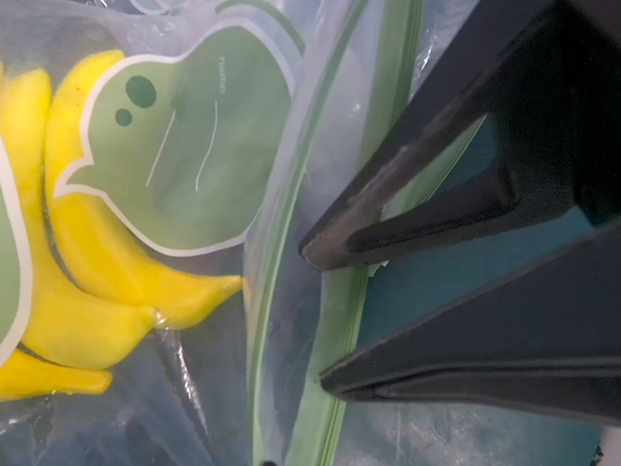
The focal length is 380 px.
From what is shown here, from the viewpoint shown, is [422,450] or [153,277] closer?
[153,277]

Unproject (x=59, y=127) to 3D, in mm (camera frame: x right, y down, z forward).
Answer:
(-106, -42, 148)

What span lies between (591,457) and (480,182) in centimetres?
16.2

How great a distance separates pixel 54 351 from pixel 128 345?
2.8 cm

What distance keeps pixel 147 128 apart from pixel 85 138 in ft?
0.09

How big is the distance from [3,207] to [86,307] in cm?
4.8

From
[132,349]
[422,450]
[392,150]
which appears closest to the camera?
[392,150]

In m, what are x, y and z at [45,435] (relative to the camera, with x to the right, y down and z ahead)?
(-0.112, 0.080, 0.146)

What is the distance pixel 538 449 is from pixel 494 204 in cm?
14.0

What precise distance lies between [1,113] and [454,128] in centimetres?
16.7

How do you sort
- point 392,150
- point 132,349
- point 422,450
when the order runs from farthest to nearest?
point 422,450
point 132,349
point 392,150

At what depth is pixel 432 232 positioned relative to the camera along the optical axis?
0.392 ft

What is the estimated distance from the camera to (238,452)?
16.0 centimetres

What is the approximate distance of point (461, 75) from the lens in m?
0.09

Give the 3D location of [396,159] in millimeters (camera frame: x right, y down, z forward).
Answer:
(21, -17, 99)

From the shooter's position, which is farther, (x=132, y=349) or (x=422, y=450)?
(x=422, y=450)

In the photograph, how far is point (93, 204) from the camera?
0.15m

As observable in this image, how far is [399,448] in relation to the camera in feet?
0.60

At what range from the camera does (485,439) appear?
0.633 feet

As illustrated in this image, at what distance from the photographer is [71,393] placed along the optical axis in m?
0.14

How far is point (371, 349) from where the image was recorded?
8.8 cm

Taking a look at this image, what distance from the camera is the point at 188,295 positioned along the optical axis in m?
0.16
